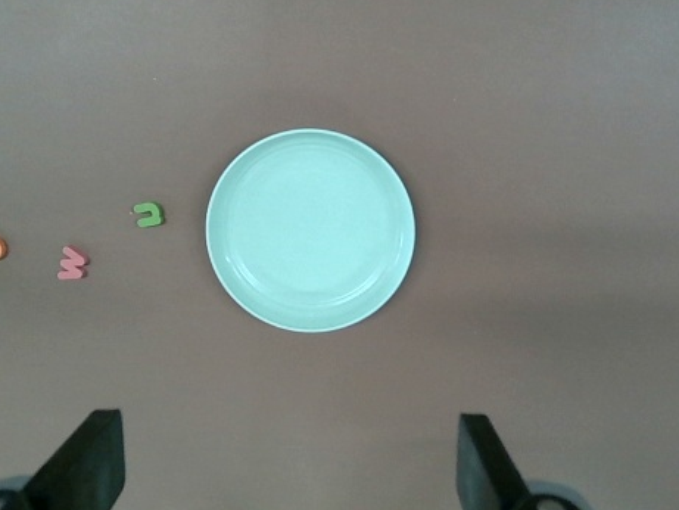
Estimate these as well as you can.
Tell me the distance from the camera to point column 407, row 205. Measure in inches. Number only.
21.0
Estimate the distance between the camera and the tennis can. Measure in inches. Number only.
No tennis can in view.
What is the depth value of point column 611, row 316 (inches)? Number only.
23.0
